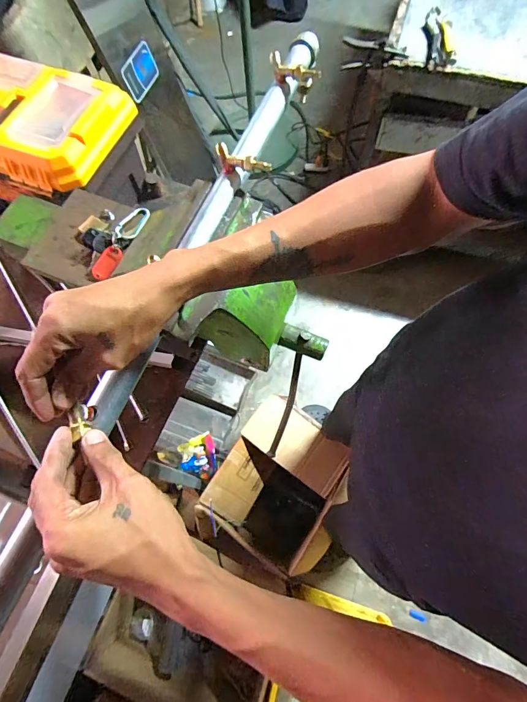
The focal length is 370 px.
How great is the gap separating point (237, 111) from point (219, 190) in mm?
1614

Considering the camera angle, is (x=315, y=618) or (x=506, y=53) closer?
(x=315, y=618)

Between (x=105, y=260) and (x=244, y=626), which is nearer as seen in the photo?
(x=244, y=626)

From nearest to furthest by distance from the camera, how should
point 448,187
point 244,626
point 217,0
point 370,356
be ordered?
point 244,626 → point 448,187 → point 370,356 → point 217,0

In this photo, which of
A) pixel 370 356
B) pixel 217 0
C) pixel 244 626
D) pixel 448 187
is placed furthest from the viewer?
pixel 217 0

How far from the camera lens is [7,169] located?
0.547 m

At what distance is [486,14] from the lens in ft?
2.998

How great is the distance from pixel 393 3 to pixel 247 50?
2.697 feet

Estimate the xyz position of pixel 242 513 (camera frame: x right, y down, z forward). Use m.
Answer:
(-0.058, 0.442, 1.018)

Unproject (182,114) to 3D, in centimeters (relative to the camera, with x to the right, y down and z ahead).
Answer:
(-22.1, -64.5, 101.7)

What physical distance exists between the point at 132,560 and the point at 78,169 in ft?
1.707

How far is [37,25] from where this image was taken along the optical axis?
920 millimetres

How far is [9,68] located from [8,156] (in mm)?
179

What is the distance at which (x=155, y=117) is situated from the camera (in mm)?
951

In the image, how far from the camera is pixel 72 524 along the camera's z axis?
24.3 centimetres

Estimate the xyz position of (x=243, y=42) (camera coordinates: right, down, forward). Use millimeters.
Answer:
(-105, -1623, 1965)

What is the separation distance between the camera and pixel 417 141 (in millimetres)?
982

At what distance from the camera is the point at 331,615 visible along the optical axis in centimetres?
25.3

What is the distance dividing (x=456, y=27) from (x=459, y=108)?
0.563 ft

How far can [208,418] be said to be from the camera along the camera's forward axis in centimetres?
118.8

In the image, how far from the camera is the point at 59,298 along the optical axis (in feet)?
0.906

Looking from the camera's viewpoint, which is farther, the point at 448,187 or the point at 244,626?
the point at 448,187

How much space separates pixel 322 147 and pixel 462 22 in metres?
0.725
